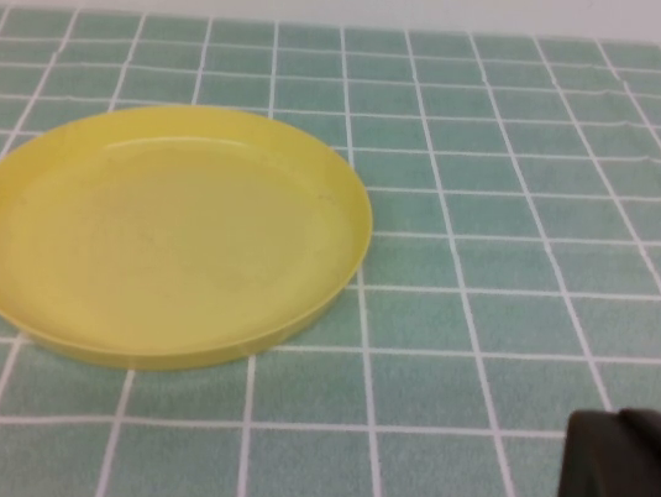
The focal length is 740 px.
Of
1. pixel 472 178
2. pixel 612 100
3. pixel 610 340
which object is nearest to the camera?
pixel 610 340

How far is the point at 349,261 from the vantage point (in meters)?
0.369

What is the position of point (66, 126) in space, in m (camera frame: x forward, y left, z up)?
(0.413, 0.146, 0.067)

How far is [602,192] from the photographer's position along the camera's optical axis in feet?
1.455

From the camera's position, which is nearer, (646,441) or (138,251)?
(646,441)

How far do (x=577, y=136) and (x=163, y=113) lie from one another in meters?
0.261

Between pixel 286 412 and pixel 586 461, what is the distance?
21.5 centimetres

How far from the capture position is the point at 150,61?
51.6cm

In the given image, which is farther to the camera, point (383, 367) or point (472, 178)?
point (472, 178)

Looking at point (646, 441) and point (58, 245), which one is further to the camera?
point (58, 245)

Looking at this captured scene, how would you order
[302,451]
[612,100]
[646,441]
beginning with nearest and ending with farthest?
1. [646,441]
2. [302,451]
3. [612,100]

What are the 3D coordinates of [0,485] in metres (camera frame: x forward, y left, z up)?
(0.272, 0.121, -0.087)

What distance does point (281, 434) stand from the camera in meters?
0.298

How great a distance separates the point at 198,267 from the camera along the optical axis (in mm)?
362

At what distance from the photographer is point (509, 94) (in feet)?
1.703

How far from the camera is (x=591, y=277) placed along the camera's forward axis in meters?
0.386

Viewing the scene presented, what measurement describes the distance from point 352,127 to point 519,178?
0.352 feet

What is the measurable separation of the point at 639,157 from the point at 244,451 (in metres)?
0.321

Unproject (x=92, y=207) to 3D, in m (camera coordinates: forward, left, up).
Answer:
(0.390, 0.125, 0.022)

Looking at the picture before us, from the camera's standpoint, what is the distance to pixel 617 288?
38.2 cm

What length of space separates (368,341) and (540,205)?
0.151m

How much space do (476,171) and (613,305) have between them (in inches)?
4.68

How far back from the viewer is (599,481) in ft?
0.301
